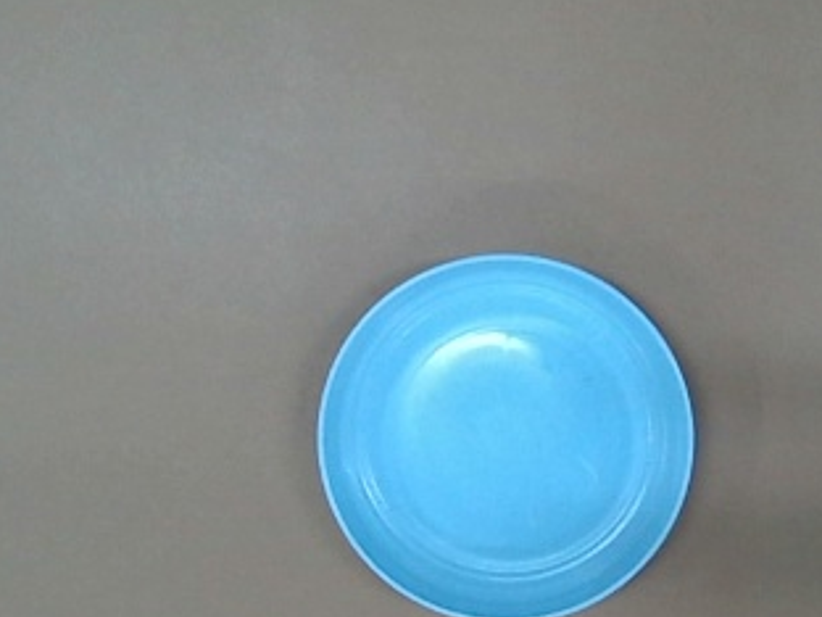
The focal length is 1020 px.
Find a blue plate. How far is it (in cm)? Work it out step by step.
Position in the image: (504, 410)
Edge pixels: (320, 440), (691, 440)
Apparent span = 691 − 320 = 371 px
Actual span ≈ 19.8 cm
Distance = focal length × actual span ÷ apparent span = 1020 × 19.8 ÷ 371 = 54.4 cm
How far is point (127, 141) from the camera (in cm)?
55.0
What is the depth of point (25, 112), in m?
0.549
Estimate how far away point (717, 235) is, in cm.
55.1
